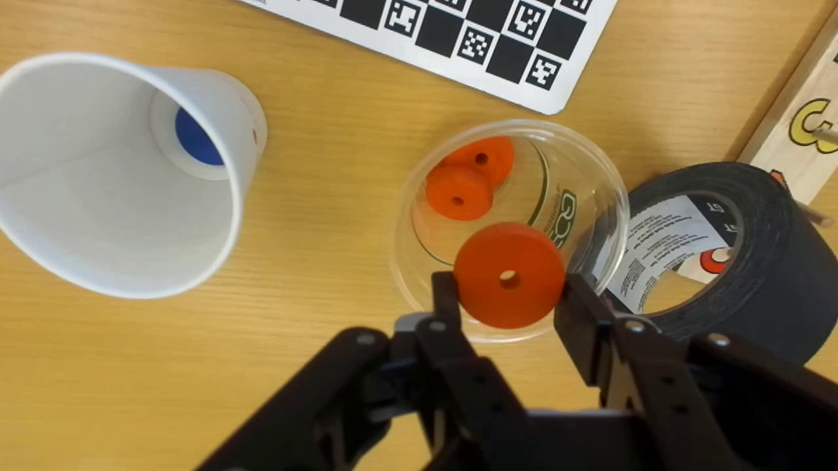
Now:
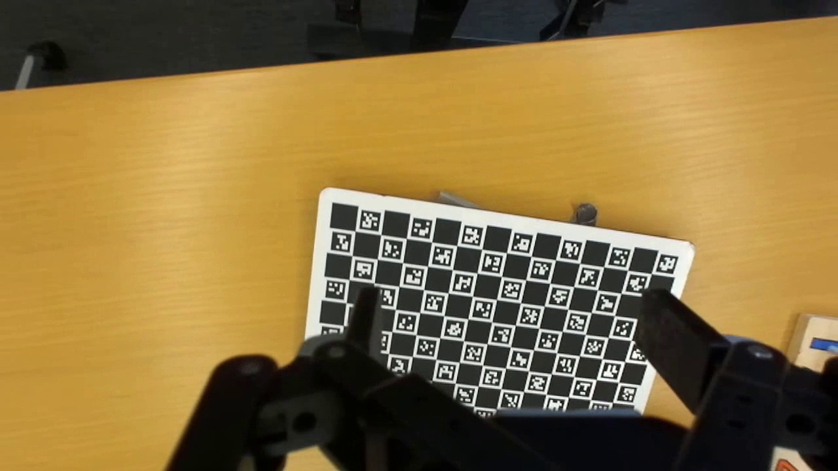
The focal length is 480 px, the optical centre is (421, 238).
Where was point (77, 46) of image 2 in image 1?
out of view
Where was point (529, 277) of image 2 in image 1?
out of view
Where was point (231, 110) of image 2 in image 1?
out of view
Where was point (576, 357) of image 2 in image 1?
out of view
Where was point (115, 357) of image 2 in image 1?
out of view
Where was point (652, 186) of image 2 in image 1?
out of view
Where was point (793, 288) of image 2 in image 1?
out of view
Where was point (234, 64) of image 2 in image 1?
out of view
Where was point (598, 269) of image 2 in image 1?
out of view
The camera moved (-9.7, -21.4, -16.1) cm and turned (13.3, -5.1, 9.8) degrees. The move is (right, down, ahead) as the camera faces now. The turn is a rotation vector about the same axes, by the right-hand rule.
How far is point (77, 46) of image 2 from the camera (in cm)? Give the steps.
Match in image 1: out of view, so can't triangulate
Depth: about 130.4 cm
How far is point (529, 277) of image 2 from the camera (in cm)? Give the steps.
Match in image 1: out of view, so can't triangulate
Depth: about 38.6 cm
